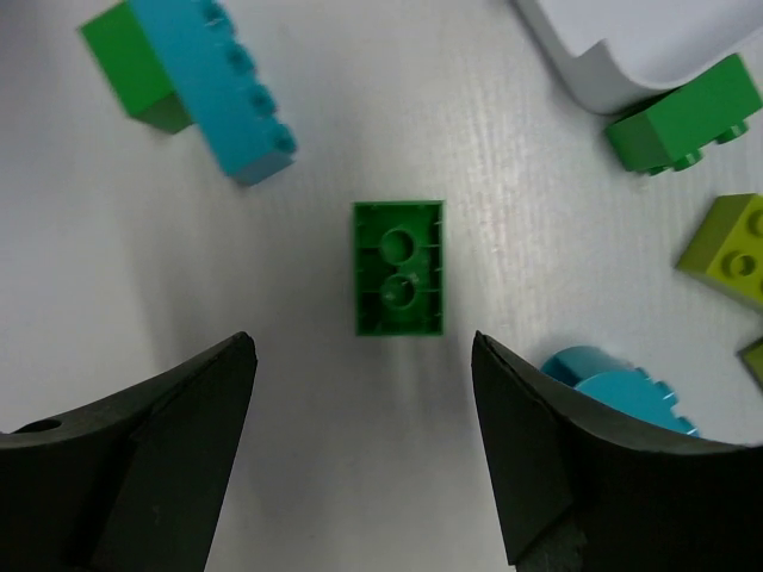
<question>Relative to where the hand is now, is the small green brick at (721,256) left or right?
Options: left | right</question>
<answer>right</answer>
<question>quick check: the cyan brick at (192,35) left or right of the tool tip
Options: right | left</question>
<answer>left</answer>
<question>Approach-axis distance from fingertips to the small green brick at (721,256), please.
Options: 86 millimeters | 44 millimeters | 62 millimeters | 31 millimeters</question>
<answer>31 millimeters</answer>
<question>i need the depth for the cyan brick at (192,35)
Options: 53 millimeters | 74 millimeters | 148 millimeters | 105 millimeters</question>
<answer>148 millimeters</answer>
